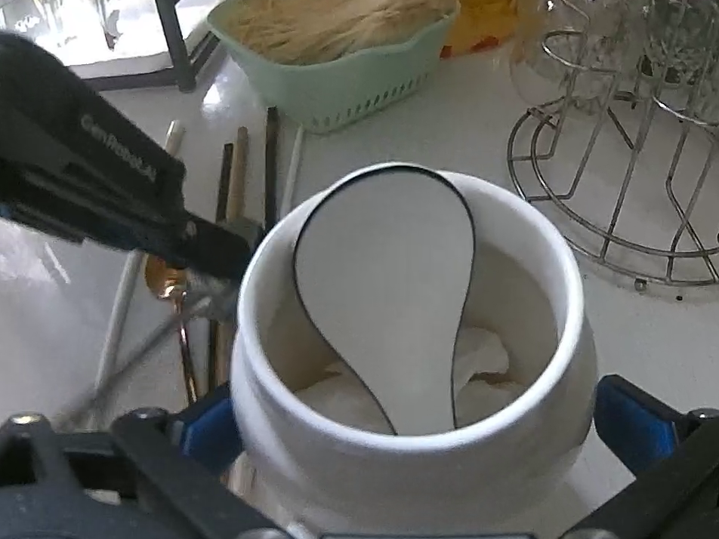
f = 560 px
(1) How far should the white ladle at column 383, row 254 move left/right, up/down and forward/back, in the camera's frame, to reach where the white pot at column 345, row 478 is?
1) 0.4 cm left, 3.7 cm down, 3.1 cm back
2) 0.4 cm left, 3.7 cm up, 3.1 cm back
Solution: 1
(2) Is the white ladle less broad than 7 cm?
1) Yes
2) No
Solution: 1
